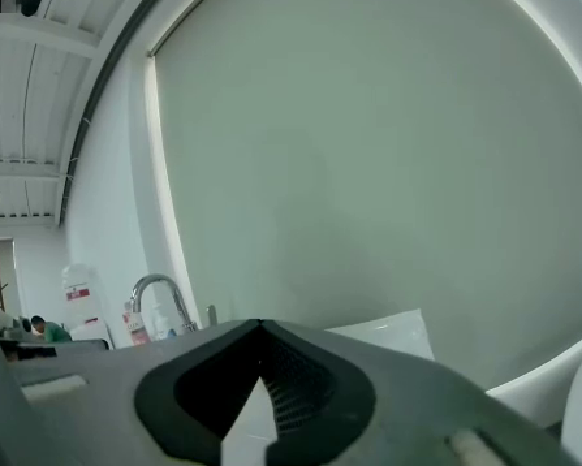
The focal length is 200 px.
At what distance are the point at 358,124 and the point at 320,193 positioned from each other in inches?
7.26

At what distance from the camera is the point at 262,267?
56.8 centimetres

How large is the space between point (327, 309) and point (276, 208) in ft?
0.977

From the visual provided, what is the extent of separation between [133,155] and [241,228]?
2.411ft

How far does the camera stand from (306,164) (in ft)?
1.563

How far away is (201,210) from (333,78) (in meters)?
0.581

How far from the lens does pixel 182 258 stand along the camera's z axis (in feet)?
2.380

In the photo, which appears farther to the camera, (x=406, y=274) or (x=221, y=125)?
(x=221, y=125)

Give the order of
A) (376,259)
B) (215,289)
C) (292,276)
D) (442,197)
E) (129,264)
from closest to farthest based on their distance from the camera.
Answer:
(442,197) → (376,259) → (292,276) → (215,289) → (129,264)

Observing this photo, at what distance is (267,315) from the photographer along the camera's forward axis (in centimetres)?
57.7

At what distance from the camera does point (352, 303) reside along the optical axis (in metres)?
0.469

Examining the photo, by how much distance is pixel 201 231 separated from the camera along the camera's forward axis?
2.174 feet

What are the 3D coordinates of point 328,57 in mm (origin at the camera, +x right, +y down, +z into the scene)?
(110, -449, 405)

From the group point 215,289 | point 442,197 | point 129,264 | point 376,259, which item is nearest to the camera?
point 442,197

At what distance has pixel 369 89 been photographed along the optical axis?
382 mm

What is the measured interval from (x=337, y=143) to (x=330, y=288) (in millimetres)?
352

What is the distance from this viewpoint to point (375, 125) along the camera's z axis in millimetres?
393

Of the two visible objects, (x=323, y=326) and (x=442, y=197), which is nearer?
(x=442, y=197)

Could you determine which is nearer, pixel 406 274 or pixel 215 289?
pixel 406 274

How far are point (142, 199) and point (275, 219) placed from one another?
2.300 ft

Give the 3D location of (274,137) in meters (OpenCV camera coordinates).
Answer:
(-0.043, -0.264, 0.505)

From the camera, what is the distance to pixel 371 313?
1.478 ft

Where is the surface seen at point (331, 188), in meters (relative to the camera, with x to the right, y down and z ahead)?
(0.097, -0.106, 0.459)
